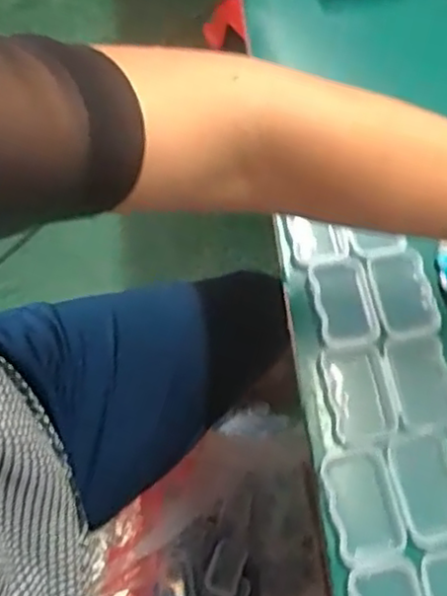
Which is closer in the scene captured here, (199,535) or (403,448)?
(403,448)

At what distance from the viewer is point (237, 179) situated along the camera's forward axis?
0.954 ft

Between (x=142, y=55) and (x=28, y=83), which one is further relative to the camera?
(x=142, y=55)

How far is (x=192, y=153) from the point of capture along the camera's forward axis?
0.888 ft

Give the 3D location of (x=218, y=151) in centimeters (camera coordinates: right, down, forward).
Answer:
(-0.2, -6.2, 27.3)

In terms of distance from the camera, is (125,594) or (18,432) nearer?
(18,432)

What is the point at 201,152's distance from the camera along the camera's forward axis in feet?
0.891

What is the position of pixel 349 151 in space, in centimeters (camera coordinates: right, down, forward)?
(5.6, -6.5, 28.4)

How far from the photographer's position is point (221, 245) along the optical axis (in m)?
1.177

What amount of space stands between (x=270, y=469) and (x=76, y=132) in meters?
0.595

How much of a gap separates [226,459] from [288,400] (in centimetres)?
33.3

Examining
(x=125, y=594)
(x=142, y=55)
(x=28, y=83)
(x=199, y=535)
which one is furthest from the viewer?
(x=199, y=535)

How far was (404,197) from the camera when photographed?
0.296m

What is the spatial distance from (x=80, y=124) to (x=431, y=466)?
0.899ft

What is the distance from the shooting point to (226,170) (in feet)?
0.933

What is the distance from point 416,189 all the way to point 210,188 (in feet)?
0.307

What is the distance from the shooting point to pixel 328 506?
1.249 feet

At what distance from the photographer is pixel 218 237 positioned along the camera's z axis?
1.172 meters

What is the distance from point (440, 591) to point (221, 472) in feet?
1.318

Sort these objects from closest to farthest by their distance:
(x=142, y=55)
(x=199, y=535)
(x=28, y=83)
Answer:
(x=28, y=83) → (x=142, y=55) → (x=199, y=535)

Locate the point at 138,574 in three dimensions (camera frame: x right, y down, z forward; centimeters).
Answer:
(-6.9, 22.7, 60.5)

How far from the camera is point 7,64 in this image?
23.4 cm

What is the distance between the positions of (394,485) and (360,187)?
17.7 centimetres
